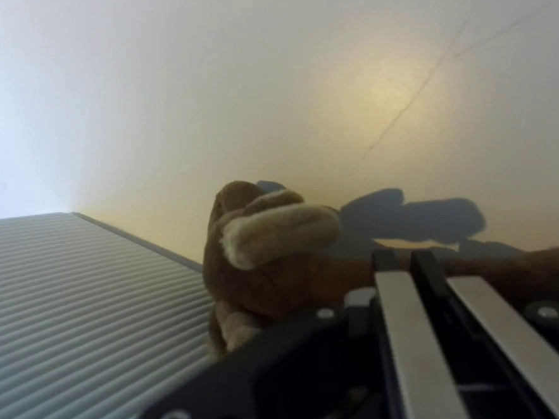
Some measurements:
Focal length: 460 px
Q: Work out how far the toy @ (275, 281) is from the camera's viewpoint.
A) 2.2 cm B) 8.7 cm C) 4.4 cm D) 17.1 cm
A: D)
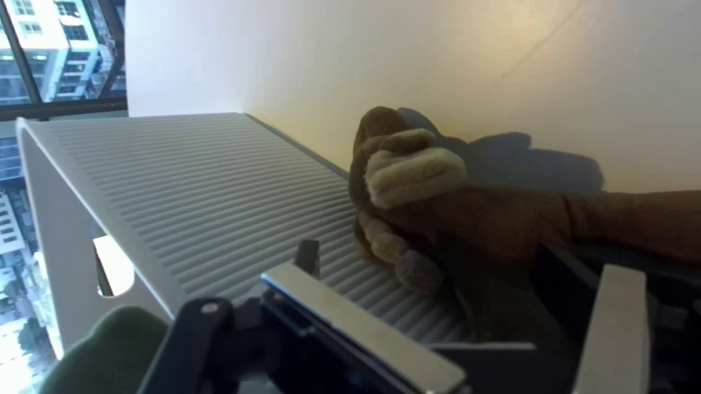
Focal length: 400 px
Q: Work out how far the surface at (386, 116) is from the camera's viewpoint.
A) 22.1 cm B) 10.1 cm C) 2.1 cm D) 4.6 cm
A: A)
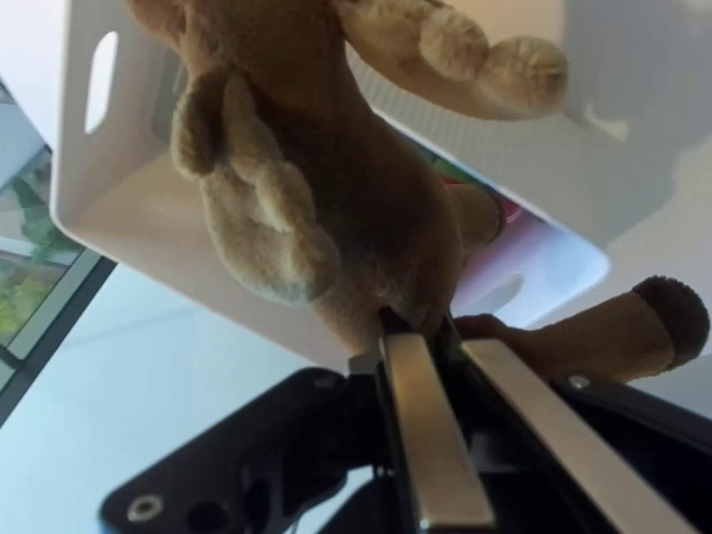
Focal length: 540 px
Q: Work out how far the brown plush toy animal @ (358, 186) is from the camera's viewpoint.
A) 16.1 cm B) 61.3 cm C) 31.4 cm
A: A)
